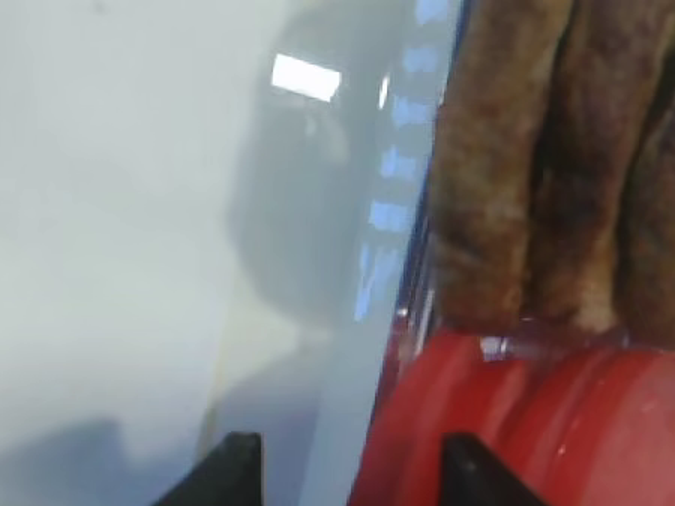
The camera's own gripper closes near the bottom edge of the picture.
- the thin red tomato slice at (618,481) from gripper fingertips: 69 mm
